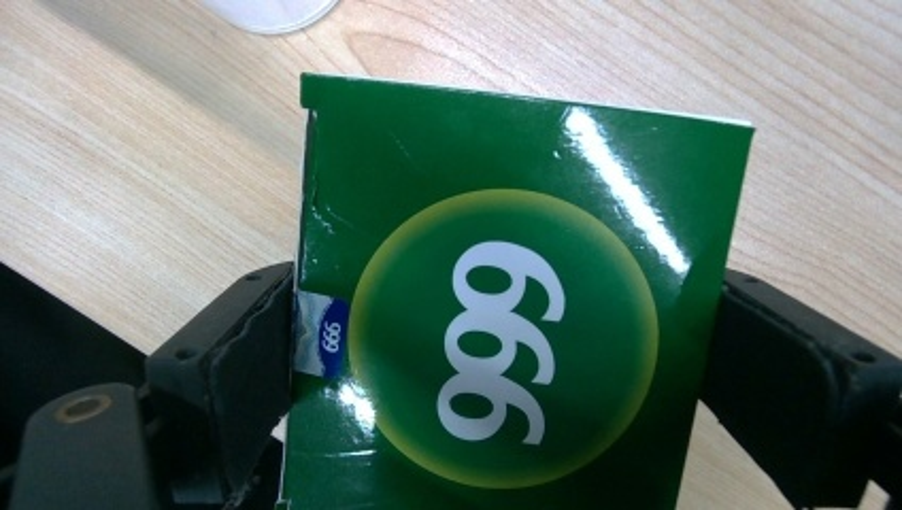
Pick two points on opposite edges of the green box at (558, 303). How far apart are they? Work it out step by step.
Real span: about 6.6 cm
Opposite edges: (298, 290), (713, 311)
Span in pixels = sqrt((713 - 298)^2 + (311 - 290)^2) = 416 px
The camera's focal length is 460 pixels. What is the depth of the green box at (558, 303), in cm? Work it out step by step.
Depth = focal length * real span / span in pixels = 460 * 6.6 / 416 = 7.3 cm
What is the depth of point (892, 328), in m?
0.15
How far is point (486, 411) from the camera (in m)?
0.08
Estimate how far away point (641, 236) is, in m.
0.07
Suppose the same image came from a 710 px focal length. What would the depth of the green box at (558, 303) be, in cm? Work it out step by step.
Depth = focal length * real span / span in pixels = 710 * 6.6 / 416 = 11.3 cm
